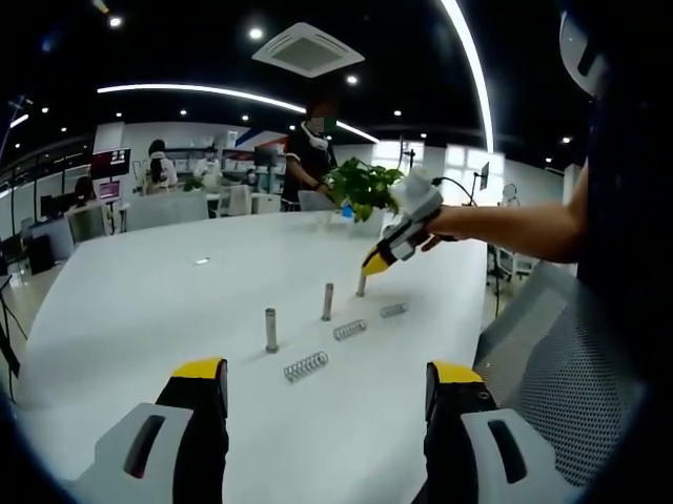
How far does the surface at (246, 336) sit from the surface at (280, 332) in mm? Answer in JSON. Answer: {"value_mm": 47}
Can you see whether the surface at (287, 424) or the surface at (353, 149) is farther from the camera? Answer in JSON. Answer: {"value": "surface at (353, 149)"}
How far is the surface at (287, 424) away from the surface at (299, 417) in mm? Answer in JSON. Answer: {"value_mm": 14}
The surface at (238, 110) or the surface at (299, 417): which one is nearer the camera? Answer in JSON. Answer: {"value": "surface at (299, 417)"}
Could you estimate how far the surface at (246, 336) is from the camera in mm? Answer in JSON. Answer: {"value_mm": 266}
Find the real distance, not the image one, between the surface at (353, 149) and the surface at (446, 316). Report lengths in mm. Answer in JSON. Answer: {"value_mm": 5924}
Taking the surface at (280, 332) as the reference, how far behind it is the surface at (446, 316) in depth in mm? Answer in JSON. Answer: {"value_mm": 70}
